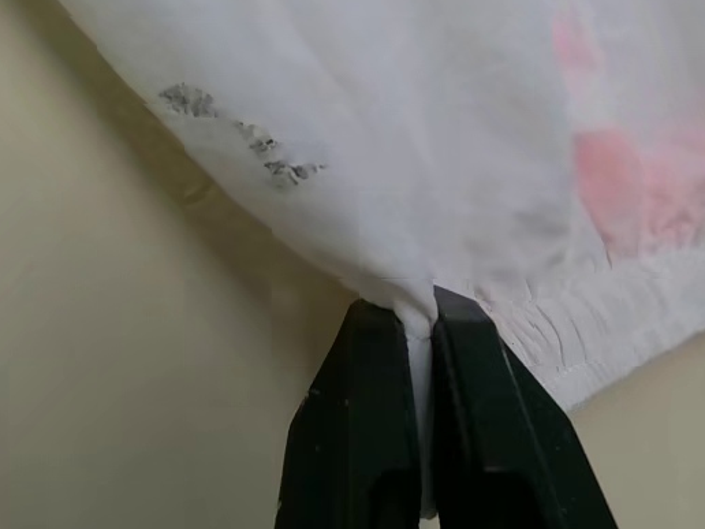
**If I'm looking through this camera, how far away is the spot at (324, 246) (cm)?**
7.3

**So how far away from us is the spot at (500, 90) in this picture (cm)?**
10.2

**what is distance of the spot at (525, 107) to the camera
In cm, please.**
10.5

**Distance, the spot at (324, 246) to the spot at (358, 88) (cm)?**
2.7

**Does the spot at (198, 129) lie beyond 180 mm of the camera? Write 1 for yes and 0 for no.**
0

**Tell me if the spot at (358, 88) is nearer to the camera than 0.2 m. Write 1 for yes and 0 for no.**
1

